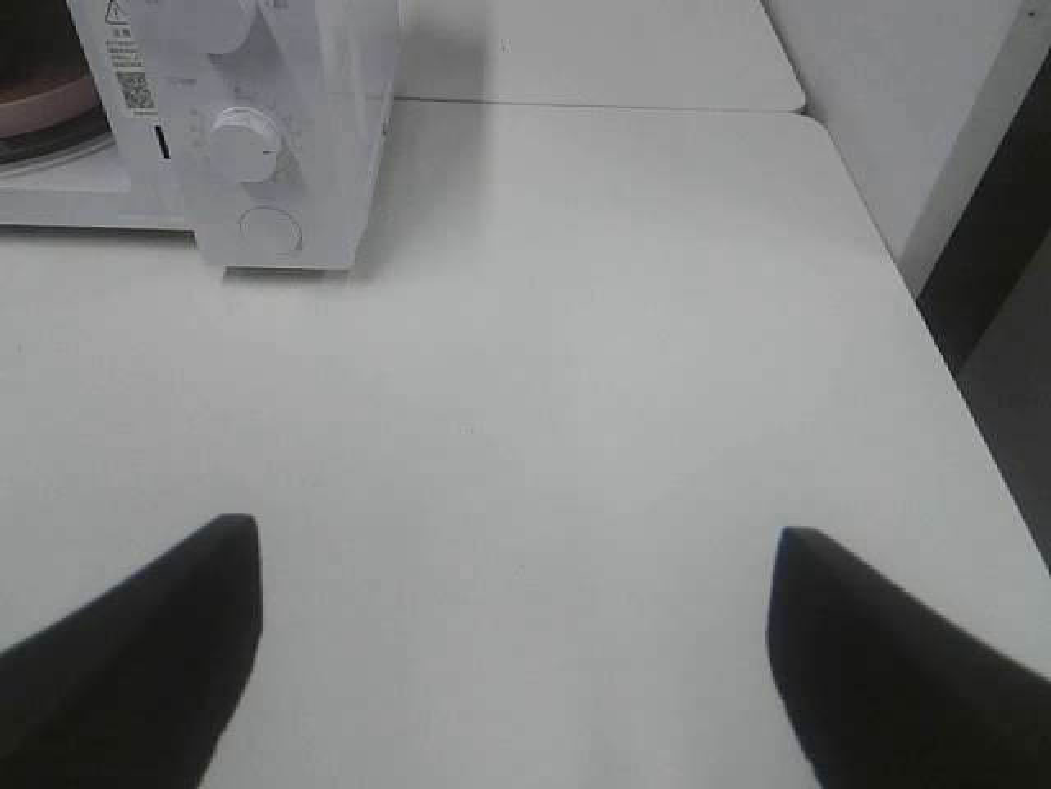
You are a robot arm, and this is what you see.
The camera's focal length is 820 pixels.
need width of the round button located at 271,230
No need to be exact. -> 4 centimeters.
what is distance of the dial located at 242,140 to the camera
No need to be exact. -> 43 centimeters.
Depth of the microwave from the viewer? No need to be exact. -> 44 centimeters.
